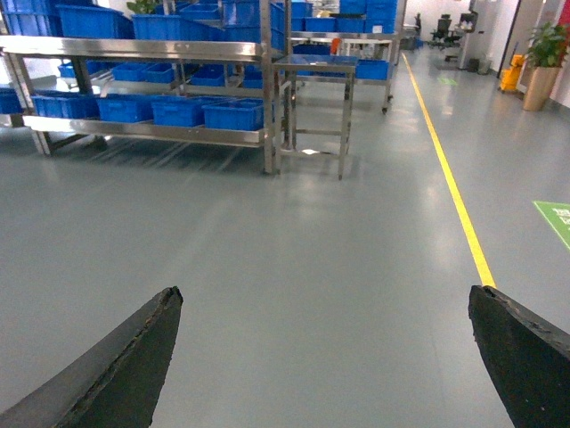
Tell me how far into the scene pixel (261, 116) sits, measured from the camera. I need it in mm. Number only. 2543
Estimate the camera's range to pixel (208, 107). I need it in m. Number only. 2.399
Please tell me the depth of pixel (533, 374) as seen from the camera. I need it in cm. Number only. 7.7
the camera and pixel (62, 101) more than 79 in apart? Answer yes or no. Yes
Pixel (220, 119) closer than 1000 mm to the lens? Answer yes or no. No
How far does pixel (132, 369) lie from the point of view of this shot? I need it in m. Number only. 0.075
